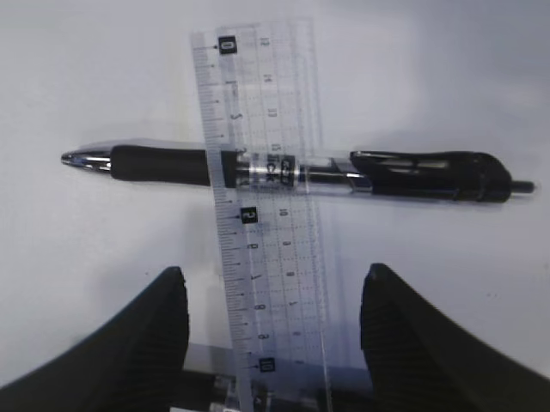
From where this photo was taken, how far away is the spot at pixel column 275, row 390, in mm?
145 millimetres
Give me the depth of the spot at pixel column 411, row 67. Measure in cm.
13 centimetres
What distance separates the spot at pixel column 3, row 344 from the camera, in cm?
15 centimetres
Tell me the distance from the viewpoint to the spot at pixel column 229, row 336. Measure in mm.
149 millimetres
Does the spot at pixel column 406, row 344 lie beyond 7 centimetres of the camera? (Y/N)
Y
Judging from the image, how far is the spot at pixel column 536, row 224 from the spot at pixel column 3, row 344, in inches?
7 inches
